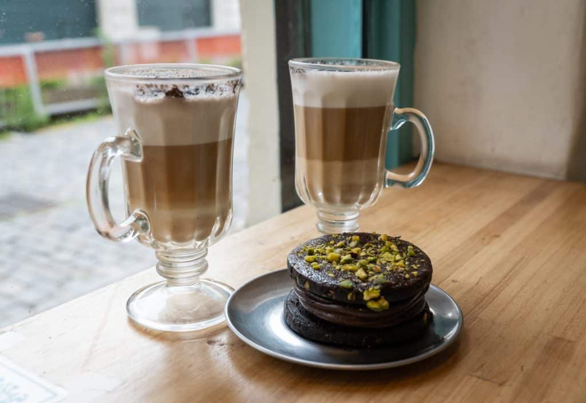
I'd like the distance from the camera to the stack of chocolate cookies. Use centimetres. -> ~50.0 cm.
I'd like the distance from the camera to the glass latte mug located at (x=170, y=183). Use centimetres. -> ~54.3 cm.
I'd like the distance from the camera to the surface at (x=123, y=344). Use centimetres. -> ~53.9 cm.
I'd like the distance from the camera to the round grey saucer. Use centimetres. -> ~51.5 cm.
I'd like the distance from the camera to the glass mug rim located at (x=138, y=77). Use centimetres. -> ~51.8 cm.
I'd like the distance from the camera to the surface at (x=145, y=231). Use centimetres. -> ~55.0 cm.
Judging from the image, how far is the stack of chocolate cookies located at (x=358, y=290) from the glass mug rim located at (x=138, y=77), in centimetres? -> ~16.6 cm.
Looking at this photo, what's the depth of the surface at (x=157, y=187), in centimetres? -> ~54.5 cm.
